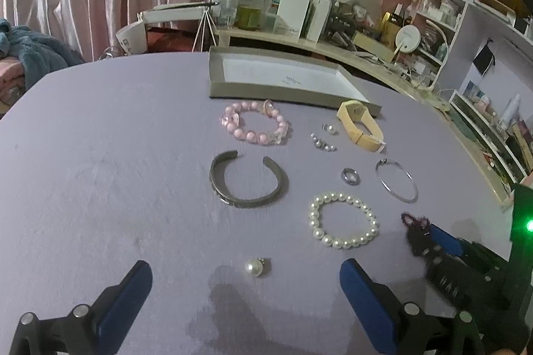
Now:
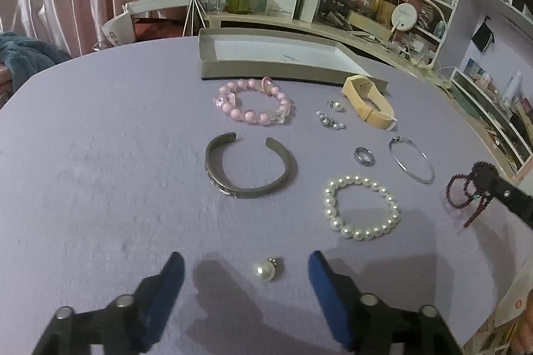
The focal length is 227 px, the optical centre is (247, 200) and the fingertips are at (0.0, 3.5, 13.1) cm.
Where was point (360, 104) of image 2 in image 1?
[352, 128]
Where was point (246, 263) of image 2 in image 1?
[239, 261]
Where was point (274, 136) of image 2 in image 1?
[271, 155]
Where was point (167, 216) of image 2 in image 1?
[175, 218]
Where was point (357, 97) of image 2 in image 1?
[349, 121]
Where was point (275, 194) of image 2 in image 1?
[268, 206]
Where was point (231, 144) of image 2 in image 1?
[232, 160]
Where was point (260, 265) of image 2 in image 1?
[251, 263]
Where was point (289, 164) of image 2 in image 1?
[281, 181]
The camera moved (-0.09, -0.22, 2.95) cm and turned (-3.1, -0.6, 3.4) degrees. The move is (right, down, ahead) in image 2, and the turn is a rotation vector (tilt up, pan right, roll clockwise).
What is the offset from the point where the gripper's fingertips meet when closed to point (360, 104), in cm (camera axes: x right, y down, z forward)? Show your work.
Match in image 1: (352, 128)
Lens distortion: too large to triangulate
Depth ≈ 23.5 cm
Right of the camera ≈ 13.8 cm
Down from the camera ≈ -11.7 cm
From the fingertips = (right, down, depth) − fingertips = (13.8, -11.7, 23.5) − (0.0, 3.5, 13.1) = (13.8, -15.2, 10.4) cm
Would the fingertips close on that exact spot? no
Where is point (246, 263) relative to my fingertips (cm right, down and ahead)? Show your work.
Match in image 1: (239, 261)
Lens distortion: small
With the camera's turn undone = (239, 261) rotated by (3.1, 0.6, -3.4) degrees = (245, 248)
Disparity in y = 248 − 263 = -15 px
Pixels from centre = 248 − 200 = 48 px
Depth = (focal length × move down − pixels from centre × move ahead) ÷ disparity = (227 × (-0.22) − 48 × 2.95) ÷ (-15) = (-49.94 − 141.6) ÷ (-15) = -191.54 ÷ (-15) = 12.8 cm
Right of the camera ≈ -0.1 cm
Down from the camera ≈ 3.7 cm
From the fingertips = (right, down, depth) − fingertips = (-0.1, 3.7, 12.8) − (0.0, 3.5, 13.1) = (-0.1, 0.2, -0.3) cm
Would the fingertips close on that exact spot? yes
